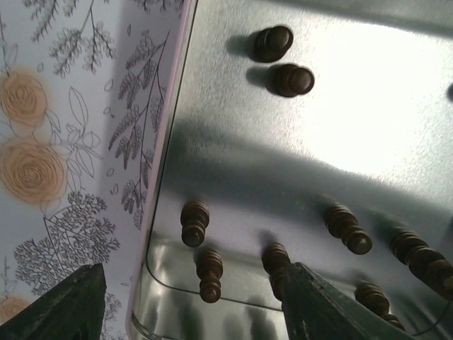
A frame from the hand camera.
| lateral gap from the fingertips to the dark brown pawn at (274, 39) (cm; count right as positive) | 3.2 |
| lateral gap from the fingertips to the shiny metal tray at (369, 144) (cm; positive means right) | 9.2 |
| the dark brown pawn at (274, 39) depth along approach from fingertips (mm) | 59 |
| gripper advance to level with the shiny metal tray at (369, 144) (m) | 0.078 |
